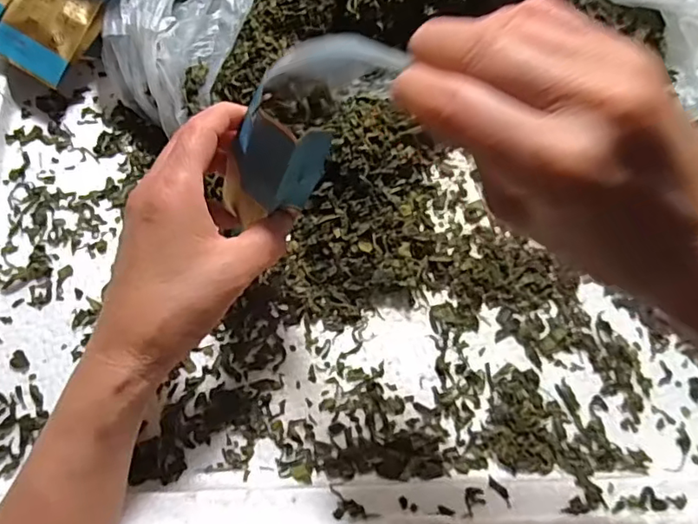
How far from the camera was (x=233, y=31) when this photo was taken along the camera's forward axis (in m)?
0.338

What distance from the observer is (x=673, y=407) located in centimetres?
38.9

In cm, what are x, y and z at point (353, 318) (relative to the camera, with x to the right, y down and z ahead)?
(0.0, 3.5, 36.2)

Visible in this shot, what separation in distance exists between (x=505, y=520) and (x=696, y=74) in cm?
34.0

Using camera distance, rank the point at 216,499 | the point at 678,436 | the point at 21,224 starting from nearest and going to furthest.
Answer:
1. the point at 216,499
2. the point at 21,224
3. the point at 678,436

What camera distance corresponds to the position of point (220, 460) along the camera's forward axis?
32.1 cm

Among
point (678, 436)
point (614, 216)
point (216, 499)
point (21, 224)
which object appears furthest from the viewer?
point (678, 436)

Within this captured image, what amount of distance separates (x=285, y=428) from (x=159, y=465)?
0.074 m

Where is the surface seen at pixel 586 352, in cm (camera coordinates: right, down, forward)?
(14.5, 5.4, 38.7)

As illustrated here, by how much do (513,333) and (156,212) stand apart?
24.4cm

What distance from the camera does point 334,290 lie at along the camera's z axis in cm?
35.9

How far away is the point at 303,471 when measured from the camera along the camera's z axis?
326mm

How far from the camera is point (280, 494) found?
1.000 ft

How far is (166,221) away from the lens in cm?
24.5

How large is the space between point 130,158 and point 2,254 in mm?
104

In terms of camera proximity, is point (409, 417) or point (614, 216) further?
point (409, 417)

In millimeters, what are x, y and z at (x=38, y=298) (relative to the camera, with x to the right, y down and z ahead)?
(-195, 24, 322)

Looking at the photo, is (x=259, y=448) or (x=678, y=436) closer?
(x=259, y=448)

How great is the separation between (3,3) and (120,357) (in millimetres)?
269

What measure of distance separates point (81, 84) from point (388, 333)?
0.928ft

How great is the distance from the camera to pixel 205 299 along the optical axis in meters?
0.248

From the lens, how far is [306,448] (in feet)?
1.090

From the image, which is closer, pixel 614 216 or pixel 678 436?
pixel 614 216
